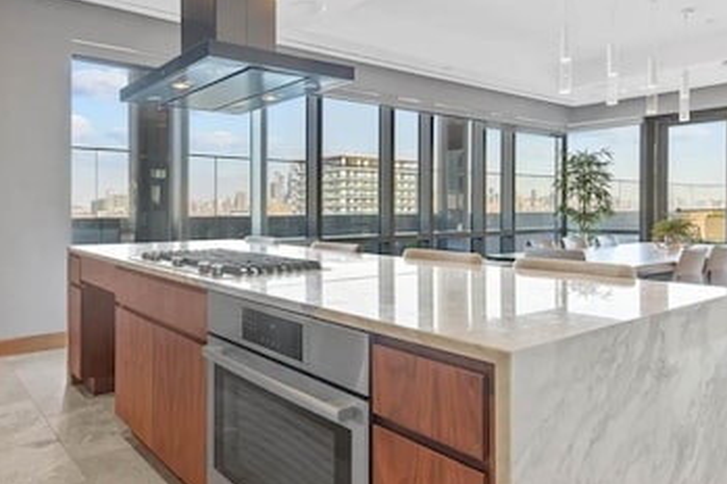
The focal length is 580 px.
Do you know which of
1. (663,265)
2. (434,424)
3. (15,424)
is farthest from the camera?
(663,265)

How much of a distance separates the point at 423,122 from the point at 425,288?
5.83 m

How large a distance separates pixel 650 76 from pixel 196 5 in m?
3.82

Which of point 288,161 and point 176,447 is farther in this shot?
point 288,161

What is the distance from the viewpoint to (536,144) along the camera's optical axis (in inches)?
370

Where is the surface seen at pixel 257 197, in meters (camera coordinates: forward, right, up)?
(5.69, -1.10, 0.45)

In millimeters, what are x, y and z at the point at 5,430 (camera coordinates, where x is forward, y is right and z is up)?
(2574, -1756, -926)

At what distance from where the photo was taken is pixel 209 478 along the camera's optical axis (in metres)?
1.89

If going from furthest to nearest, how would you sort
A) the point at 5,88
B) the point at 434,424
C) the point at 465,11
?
1. the point at 465,11
2. the point at 5,88
3. the point at 434,424

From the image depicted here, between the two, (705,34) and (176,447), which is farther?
(705,34)

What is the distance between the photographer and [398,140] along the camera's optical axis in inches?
277

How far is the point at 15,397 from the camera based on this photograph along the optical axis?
3.01 meters

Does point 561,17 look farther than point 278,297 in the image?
Yes

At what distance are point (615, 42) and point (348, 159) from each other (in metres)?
2.95

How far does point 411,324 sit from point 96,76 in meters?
4.19

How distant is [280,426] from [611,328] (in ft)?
2.76

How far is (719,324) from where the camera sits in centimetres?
171

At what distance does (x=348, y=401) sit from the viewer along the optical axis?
4.31ft

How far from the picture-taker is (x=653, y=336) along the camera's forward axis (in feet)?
4.69

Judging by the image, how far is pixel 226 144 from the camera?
17.6 ft

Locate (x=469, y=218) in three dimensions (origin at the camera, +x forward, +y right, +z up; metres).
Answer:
(8.15, 1.34, 0.33)

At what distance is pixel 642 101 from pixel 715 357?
8.31m

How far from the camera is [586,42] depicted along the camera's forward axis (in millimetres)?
6474
